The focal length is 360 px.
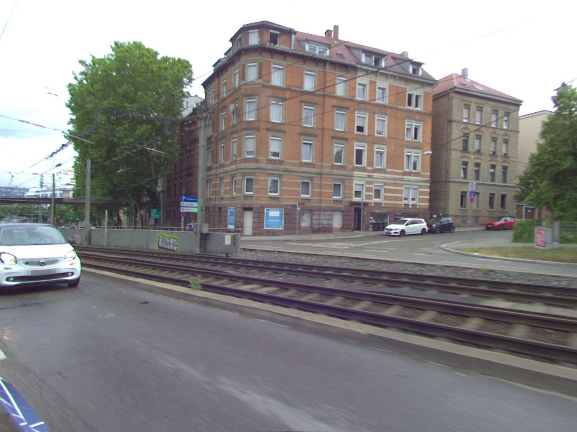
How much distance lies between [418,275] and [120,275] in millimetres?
8869

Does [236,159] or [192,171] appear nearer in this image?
[236,159]

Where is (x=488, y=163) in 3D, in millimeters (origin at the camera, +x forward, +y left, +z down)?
(43252, -24269, -6239)

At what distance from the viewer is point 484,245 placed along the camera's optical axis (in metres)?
23.7

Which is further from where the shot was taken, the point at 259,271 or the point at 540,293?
the point at 259,271

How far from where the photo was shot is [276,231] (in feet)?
110

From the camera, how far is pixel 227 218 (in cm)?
3576

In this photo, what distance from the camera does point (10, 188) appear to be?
98.7ft

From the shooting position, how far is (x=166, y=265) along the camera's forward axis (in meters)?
13.8

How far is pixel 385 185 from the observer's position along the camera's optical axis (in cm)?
3787

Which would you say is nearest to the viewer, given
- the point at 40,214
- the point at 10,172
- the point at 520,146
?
the point at 10,172

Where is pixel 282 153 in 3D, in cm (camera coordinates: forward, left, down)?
(3386, 49, -576)

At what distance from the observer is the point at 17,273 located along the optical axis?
873 centimetres

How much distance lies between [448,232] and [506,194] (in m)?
15.2

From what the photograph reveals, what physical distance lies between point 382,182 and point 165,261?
27.2 metres

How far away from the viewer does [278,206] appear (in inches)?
1324

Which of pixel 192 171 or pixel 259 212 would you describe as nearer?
pixel 259 212

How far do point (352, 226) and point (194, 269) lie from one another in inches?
1014

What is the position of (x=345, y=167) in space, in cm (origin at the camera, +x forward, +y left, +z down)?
(3606, -574, -472)

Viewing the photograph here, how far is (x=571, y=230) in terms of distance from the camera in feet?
73.5

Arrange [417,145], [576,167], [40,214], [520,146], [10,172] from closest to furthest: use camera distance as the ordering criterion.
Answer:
[576,167] → [10,172] → [417,145] → [520,146] → [40,214]

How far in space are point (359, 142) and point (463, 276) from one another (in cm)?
2786

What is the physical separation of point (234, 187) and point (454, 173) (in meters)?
25.2
